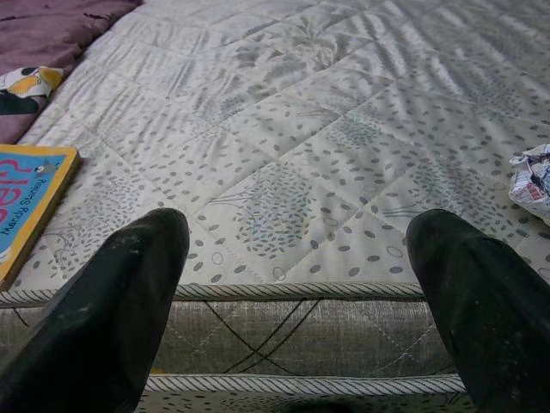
Judging by eye, the paper ball seen at (534, 172) is 26.1 cm from the camera.
The distance separating the paper ball seen at (534, 172) and pixel (323, 164) is roughly 16.3 cm.
Of pixel (357, 367) and pixel (323, 164), nearest the camera position is pixel (357, 367).
The distance from the camera to pixel (228, 130) is 38.1 cm.
The camera sees pixel (108, 45) at a depth of 61.4 cm.
